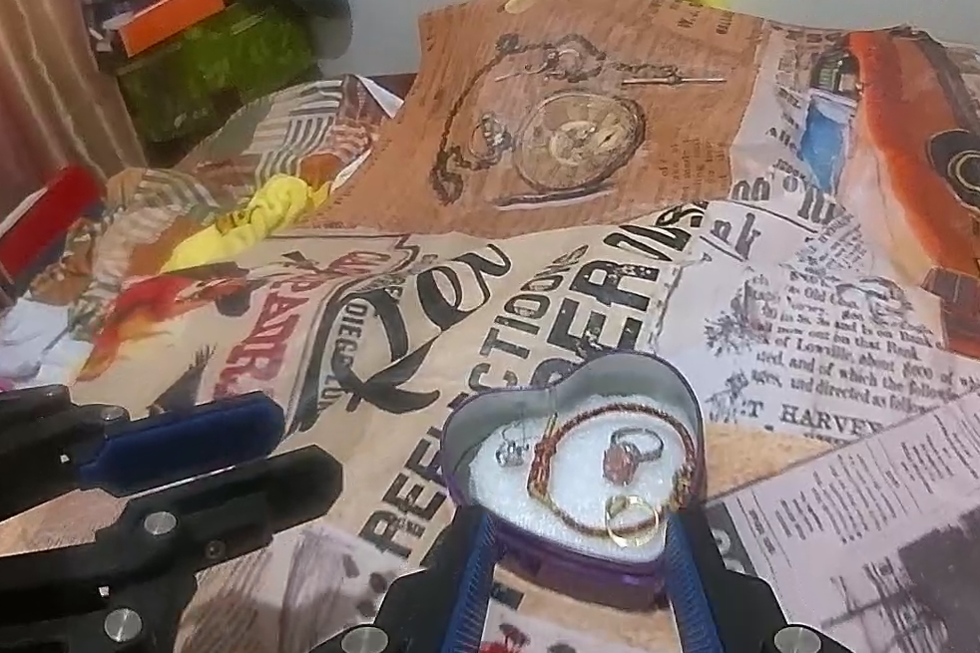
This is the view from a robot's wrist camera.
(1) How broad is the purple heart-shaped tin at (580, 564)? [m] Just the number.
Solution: 0.094
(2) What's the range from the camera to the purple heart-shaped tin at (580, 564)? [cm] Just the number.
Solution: 19.7
